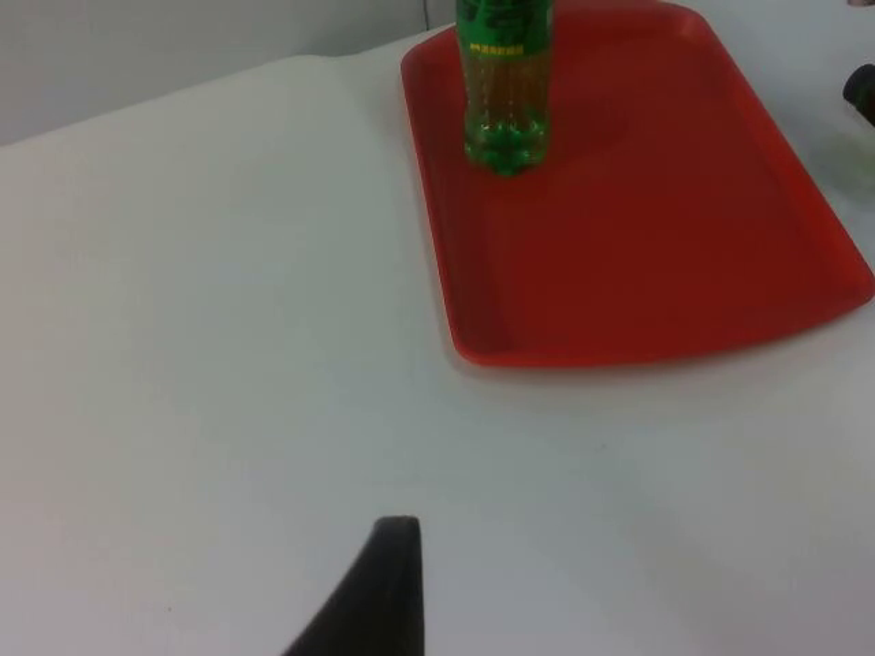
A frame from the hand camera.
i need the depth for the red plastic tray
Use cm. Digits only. 57.2
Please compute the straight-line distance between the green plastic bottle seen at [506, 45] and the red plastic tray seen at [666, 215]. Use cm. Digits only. 15.6
